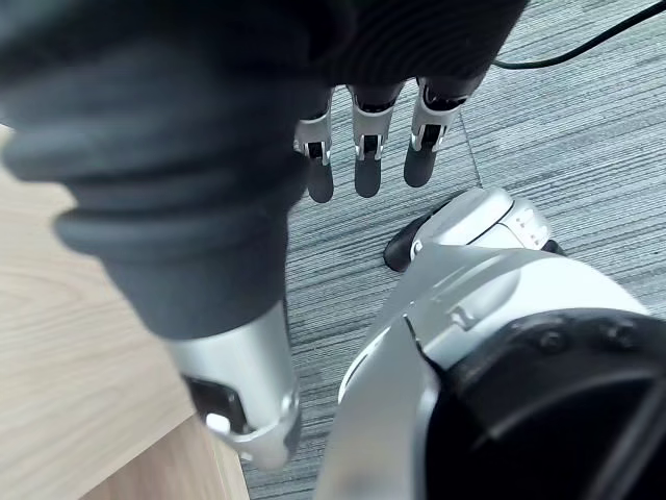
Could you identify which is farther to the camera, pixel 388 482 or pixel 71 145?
pixel 388 482

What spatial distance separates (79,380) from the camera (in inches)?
14.02

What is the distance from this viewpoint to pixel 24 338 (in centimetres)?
31.7

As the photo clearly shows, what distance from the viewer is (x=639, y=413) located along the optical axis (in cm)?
6.8

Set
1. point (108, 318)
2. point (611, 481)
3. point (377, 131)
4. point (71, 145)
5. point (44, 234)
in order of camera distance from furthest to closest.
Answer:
point (108, 318)
point (44, 234)
point (377, 131)
point (611, 481)
point (71, 145)

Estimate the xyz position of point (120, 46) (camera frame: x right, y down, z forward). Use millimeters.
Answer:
(-23, -25, 35)

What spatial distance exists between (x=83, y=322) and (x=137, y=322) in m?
0.084

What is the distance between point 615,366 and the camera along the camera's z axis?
0.239 feet

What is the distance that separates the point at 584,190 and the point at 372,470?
24.88 inches

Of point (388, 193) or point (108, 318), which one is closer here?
point (108, 318)

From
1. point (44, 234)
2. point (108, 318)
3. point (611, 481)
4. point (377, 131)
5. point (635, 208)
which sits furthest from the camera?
point (635, 208)

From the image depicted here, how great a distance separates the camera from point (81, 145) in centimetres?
4.1

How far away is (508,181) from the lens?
0.546m

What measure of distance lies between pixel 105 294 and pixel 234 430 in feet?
1.495

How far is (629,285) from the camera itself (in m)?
0.504

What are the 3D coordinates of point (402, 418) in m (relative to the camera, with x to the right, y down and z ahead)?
(0.021, 0.043, 0.087)

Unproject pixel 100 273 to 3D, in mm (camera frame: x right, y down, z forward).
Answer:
(-306, 15, 428)

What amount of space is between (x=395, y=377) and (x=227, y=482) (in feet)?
2.144

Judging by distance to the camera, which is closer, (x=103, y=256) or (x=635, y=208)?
(x=103, y=256)

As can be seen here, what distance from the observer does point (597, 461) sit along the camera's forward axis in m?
0.068

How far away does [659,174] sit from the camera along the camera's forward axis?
19.61 inches

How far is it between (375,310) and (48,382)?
1.541ft

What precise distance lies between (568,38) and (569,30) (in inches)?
0.53
